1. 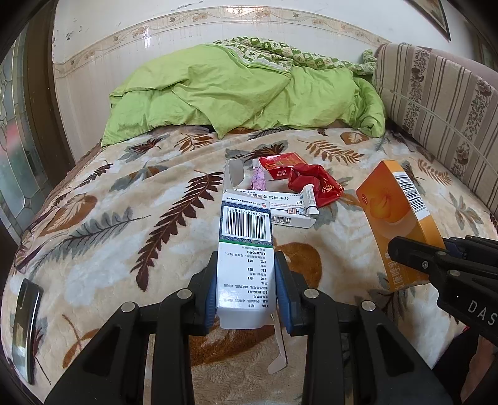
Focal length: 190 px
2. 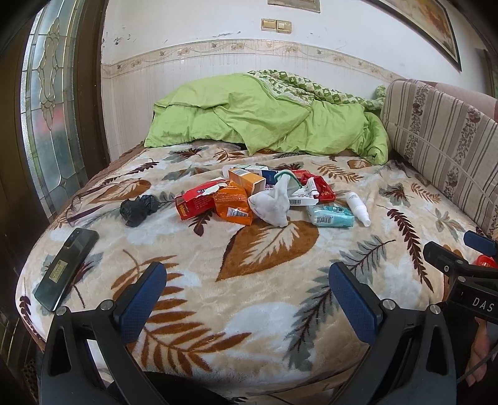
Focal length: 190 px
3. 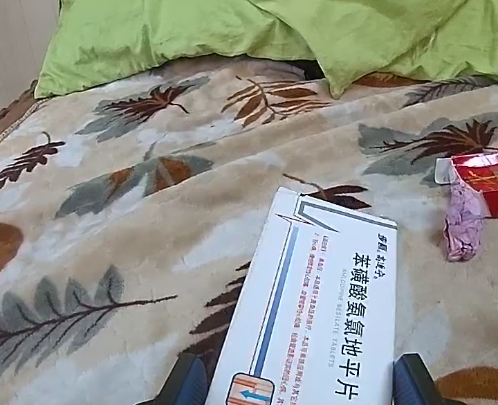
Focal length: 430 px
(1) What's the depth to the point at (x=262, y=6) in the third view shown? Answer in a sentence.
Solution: Measured from the camera, the point at (x=262, y=6) in the third view shown is 47.4 centimeters away.
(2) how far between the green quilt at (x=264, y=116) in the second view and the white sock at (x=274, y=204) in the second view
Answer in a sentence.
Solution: From the green quilt at (x=264, y=116) in the second view to the white sock at (x=274, y=204) in the second view it is 49.7 centimeters.
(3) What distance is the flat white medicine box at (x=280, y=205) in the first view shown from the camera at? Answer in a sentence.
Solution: From the look of it, the flat white medicine box at (x=280, y=205) in the first view shown is 24.5 centimeters from the camera.
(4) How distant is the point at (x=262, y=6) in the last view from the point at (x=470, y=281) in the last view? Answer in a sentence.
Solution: Going straight from the point at (x=470, y=281) in the last view to the point at (x=262, y=6) in the last view covers 40.0 centimeters.
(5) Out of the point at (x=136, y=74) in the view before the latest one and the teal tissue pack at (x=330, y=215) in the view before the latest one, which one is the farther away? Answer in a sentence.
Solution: Comparing the teal tissue pack at (x=330, y=215) in the view before the latest one and the point at (x=136, y=74) in the view before the latest one, the more distant object is the point at (x=136, y=74) in the view before the latest one.
